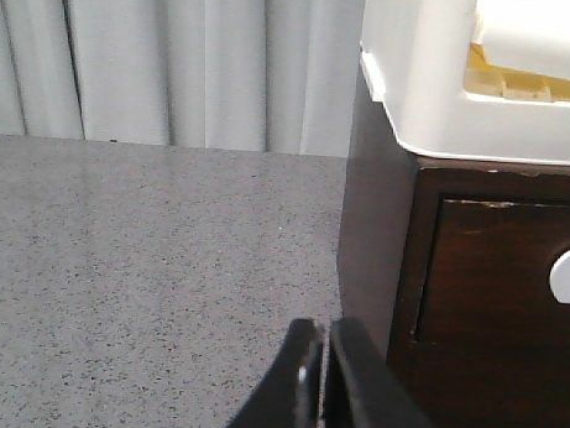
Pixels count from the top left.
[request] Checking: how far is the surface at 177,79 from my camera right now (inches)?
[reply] The depth is 30.5in.
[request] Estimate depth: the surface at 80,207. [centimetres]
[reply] It's about 65.0cm away.
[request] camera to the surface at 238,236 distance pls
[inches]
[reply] Roughly 24.2in.
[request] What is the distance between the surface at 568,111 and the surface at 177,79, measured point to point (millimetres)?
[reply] Best guess: 596mm.
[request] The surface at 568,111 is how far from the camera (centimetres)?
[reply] Roughly 25.2cm.
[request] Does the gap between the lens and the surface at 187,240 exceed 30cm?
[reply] Yes.
